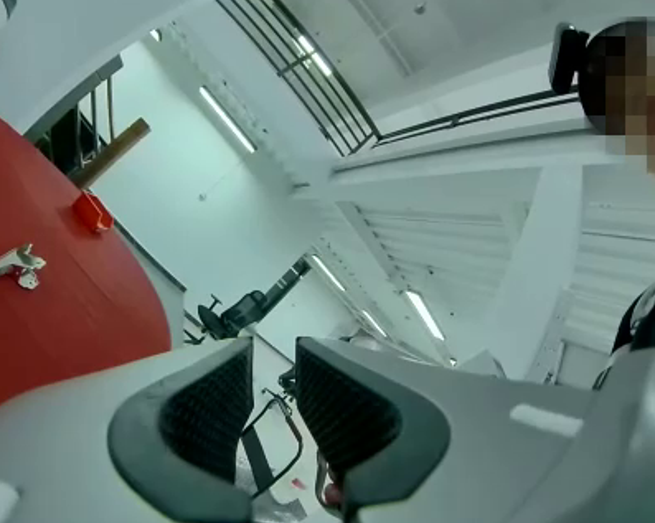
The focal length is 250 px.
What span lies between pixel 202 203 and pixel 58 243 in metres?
3.53

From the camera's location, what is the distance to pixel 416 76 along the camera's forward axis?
411.0cm

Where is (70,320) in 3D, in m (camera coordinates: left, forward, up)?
(0.486, 0.330, -0.140)

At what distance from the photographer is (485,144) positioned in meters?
1.54

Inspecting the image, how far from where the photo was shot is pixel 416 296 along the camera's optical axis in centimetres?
390.0

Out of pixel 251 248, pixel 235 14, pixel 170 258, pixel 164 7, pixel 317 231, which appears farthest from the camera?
pixel 317 231

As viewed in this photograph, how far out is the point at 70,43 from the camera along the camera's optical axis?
471mm

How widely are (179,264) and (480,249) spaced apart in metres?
4.13

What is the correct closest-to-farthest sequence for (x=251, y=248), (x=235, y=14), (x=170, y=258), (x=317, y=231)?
1. (x=235, y=14)
2. (x=170, y=258)
3. (x=251, y=248)
4. (x=317, y=231)

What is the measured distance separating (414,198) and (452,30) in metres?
3.54

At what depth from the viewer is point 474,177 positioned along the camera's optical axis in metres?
1.55

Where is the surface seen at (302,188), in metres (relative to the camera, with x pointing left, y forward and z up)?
(0.408, 4.185, 1.257)

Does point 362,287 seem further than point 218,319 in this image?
Yes

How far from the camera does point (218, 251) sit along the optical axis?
155.07 inches

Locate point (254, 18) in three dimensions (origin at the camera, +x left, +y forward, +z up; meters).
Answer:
(0.860, 2.392, 3.366)

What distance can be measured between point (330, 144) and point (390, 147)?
1.05 m

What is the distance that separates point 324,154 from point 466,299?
2697mm

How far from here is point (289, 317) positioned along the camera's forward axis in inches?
220.98

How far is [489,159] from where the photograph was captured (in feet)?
4.74

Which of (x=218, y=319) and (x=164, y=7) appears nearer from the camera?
(x=164, y=7)

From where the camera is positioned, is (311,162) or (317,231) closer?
(311,162)

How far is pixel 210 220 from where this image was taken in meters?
3.71

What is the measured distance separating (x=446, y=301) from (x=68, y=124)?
207.40 inches
